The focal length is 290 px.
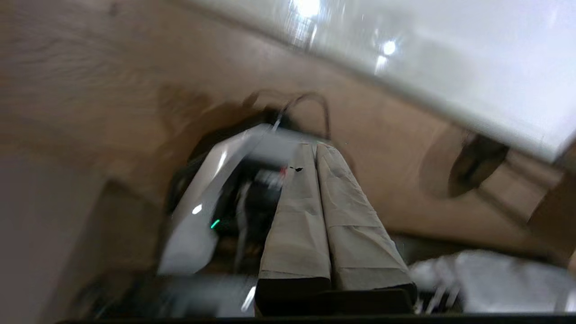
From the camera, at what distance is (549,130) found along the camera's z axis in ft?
1.95

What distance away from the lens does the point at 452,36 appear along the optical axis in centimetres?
42.5

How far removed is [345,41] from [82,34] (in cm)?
78.2

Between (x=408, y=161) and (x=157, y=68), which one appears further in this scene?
(x=408, y=161)

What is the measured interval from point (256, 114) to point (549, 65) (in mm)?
757

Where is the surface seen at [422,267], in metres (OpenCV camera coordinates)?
(0.579, 0.437, 1.271)

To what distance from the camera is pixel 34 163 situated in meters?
0.88

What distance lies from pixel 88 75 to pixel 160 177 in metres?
0.38

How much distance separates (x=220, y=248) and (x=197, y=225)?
127 mm

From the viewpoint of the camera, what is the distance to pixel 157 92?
91.1cm

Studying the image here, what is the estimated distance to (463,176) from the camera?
1.45 metres

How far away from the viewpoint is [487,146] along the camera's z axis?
1.39 meters

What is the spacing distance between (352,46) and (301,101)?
66.4cm

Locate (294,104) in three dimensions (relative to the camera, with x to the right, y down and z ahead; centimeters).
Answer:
(1.7, -22.3, 105.0)

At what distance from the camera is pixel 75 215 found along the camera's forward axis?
0.85 meters

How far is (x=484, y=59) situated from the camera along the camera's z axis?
1.513ft

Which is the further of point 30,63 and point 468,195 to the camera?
point 468,195

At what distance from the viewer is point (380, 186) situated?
4.366ft

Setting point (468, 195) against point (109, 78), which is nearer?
point (109, 78)

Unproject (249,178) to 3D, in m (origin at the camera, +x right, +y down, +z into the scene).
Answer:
(-0.118, 0.035, 0.864)

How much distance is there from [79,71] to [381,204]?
1260 mm
